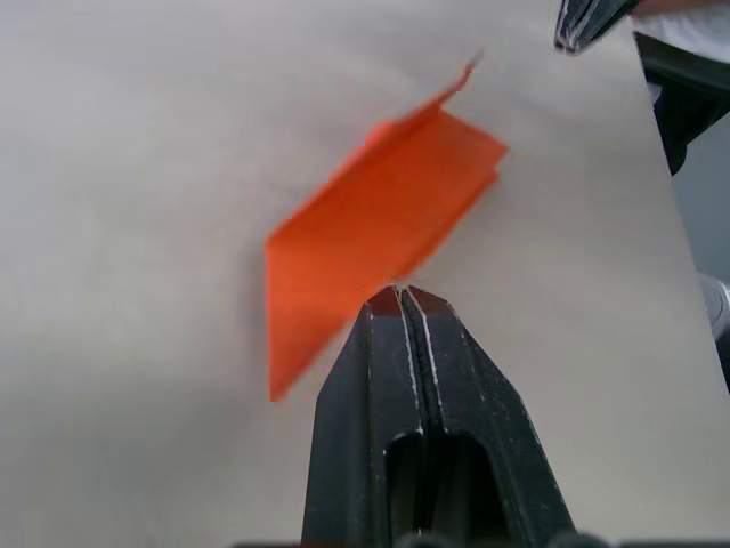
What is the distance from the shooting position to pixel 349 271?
143 mm

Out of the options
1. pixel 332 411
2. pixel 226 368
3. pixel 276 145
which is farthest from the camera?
pixel 276 145

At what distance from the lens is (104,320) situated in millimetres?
134

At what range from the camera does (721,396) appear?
0.166 metres

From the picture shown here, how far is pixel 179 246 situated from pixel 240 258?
0.021m

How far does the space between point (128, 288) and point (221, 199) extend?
0.151 feet

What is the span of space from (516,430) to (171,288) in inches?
4.62

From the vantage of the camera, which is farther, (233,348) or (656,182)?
(656,182)

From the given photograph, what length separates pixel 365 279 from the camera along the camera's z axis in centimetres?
14.3

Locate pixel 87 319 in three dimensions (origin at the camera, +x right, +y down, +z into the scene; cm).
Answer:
(-8.2, 1.5, 13.3)

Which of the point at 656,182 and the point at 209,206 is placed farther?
the point at 656,182

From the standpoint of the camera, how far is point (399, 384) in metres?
0.064

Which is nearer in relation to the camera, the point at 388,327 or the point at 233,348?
the point at 388,327

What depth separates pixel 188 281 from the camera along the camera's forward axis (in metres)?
0.145

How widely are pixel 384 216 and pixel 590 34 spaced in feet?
0.288

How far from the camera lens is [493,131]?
220mm

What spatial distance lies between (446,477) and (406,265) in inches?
3.73

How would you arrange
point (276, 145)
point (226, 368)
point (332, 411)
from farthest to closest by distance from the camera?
point (276, 145) → point (226, 368) → point (332, 411)

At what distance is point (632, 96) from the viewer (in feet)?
0.900

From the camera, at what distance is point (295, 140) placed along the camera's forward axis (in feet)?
0.621

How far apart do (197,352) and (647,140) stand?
257 mm

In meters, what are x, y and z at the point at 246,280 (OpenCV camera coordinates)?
(-0.038, 0.003, 0.148)

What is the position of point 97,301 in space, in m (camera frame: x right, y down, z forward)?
(-0.081, 0.010, 0.137)
